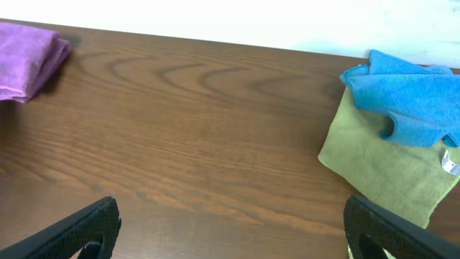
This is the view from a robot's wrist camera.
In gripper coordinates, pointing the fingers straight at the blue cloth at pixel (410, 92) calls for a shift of 304 mm right and 35 mm down.
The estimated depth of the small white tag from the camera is 364 mm.
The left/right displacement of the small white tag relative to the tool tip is 350 mm right.
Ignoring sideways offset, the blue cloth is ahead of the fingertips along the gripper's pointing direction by 308 mm.
